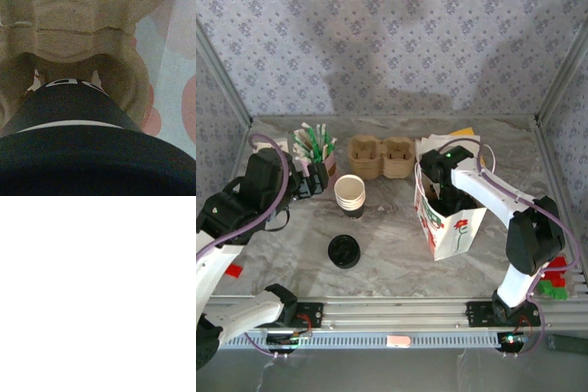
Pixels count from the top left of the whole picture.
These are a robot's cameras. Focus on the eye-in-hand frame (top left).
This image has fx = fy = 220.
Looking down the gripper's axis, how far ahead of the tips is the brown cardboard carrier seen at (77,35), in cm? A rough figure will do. That'd be 7 centimetres.
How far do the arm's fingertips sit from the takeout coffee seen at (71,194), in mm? Estimated at 49 millimetres.
